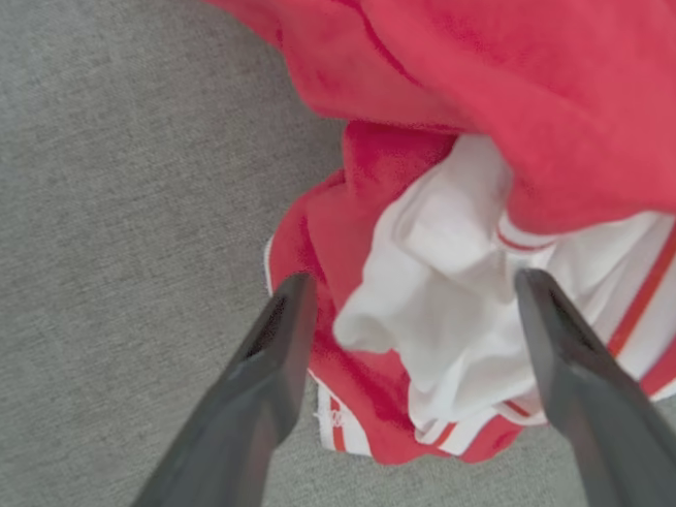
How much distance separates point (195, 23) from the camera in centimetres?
15.7

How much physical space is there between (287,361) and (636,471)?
52 mm

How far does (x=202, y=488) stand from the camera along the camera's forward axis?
6.6cm

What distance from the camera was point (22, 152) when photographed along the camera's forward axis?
16.2 cm

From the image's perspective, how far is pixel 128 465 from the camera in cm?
17.6

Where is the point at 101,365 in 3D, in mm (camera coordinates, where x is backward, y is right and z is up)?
(-170, -71, -34)

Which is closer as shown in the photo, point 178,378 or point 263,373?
point 263,373

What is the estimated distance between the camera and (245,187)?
162mm

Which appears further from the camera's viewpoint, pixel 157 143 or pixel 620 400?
pixel 157 143

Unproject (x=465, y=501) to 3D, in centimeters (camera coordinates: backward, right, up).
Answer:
(-18.7, 4.7, -9.1)

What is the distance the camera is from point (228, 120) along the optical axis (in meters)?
0.160

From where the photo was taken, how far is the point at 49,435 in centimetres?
17.4

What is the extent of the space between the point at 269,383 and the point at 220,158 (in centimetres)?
9.8

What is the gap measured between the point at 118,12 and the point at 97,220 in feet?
0.206

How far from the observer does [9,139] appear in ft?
0.530

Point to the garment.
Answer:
[487,7]

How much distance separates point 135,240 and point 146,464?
7.2 cm

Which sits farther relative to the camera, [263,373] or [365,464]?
[365,464]
